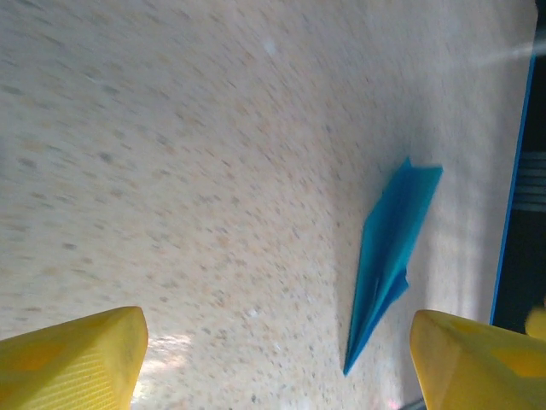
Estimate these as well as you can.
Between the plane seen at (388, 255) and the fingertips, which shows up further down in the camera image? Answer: the fingertips
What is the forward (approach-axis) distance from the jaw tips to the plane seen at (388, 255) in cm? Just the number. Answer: 17.8
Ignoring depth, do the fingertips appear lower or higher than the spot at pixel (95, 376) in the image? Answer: higher
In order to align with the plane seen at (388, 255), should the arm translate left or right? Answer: right
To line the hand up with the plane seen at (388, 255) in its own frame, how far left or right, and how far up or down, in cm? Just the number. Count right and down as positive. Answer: (9.9, 10.3)
